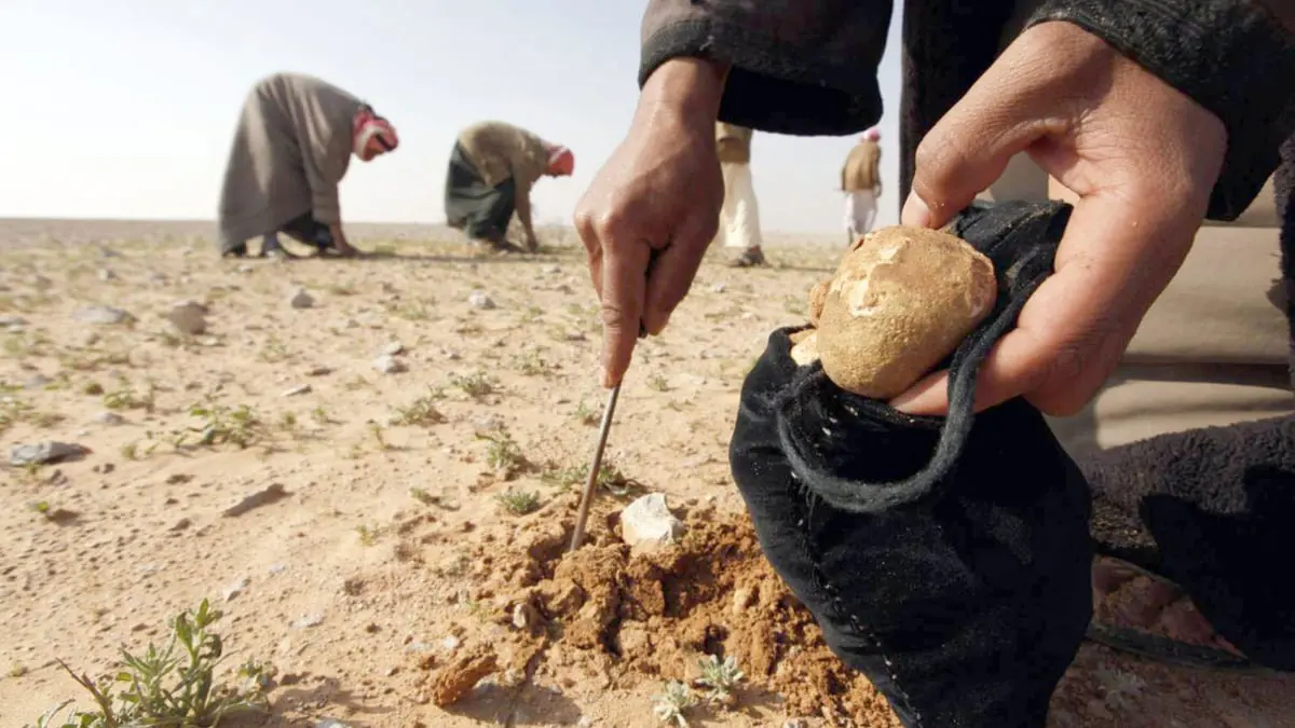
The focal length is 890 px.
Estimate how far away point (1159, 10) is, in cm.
37.4
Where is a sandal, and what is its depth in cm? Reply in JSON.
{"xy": [1155, 619], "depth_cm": 61.6}
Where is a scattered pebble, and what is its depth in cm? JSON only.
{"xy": [44, 452], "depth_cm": 81.8}
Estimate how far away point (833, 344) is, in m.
0.394
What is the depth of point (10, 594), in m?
0.617
